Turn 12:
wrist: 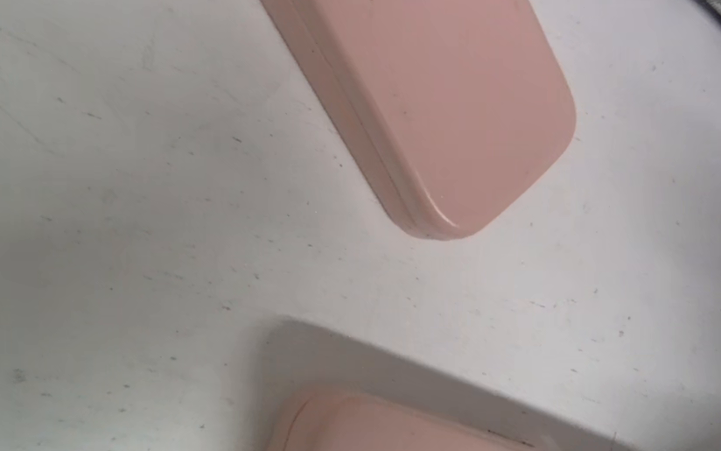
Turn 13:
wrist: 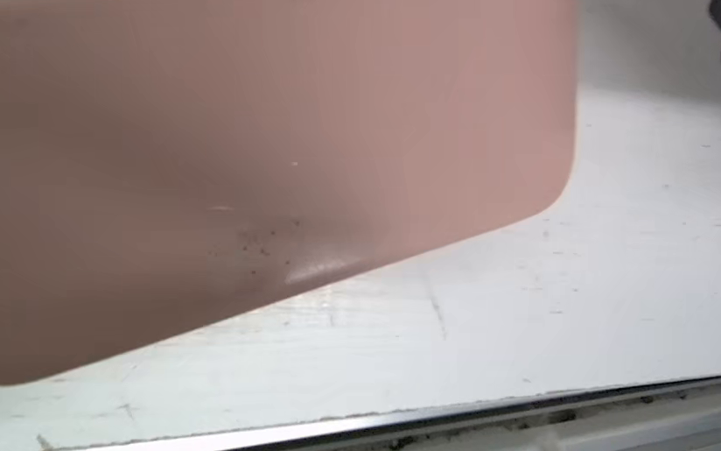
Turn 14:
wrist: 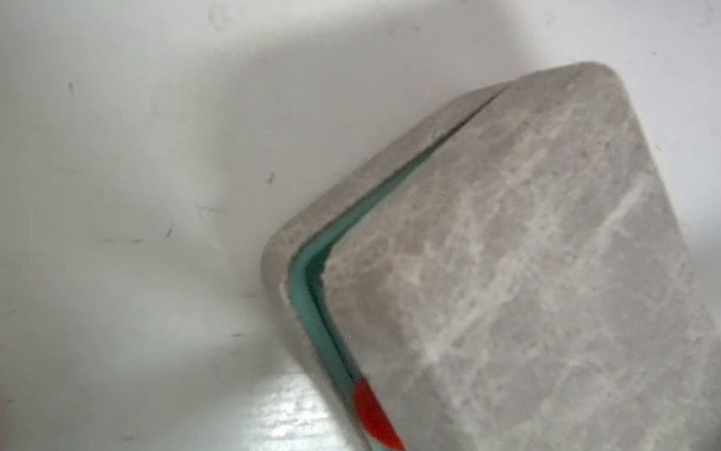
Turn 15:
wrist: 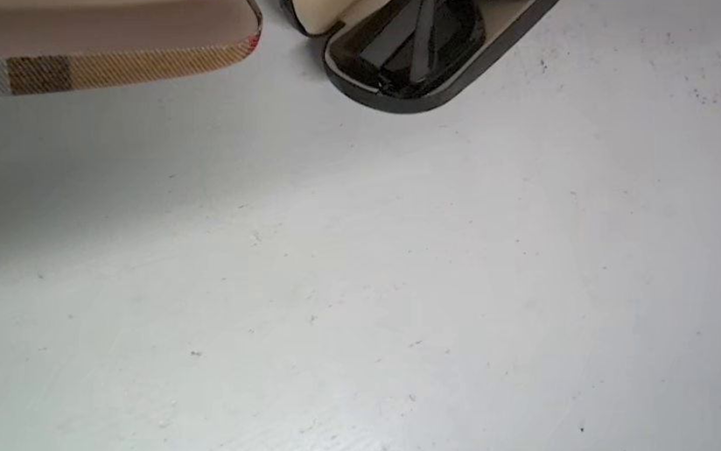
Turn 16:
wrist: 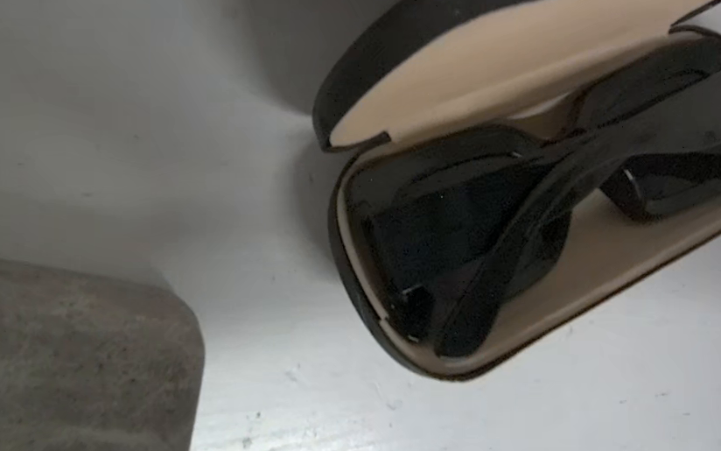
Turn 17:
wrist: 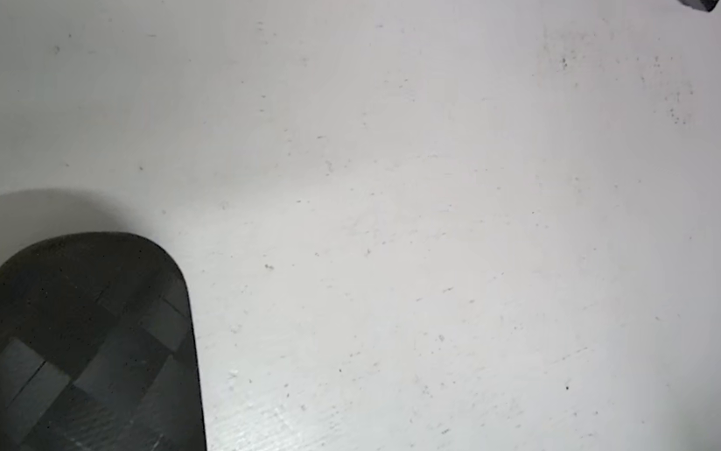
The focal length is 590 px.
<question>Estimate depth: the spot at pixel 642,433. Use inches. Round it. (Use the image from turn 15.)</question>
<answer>13</answer>
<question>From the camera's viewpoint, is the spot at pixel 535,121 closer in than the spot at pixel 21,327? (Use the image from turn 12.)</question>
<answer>No.</answer>
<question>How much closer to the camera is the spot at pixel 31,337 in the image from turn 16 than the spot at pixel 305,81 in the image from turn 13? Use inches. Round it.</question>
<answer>1</answer>
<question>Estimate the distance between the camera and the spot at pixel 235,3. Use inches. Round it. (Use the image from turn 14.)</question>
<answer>4</answer>
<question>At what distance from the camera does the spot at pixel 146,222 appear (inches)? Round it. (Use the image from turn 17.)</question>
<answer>8</answer>
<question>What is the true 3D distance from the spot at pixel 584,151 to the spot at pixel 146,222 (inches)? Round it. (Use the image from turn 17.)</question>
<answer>10</answer>
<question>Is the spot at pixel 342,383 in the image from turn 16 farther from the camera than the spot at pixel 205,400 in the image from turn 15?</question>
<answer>No.</answer>
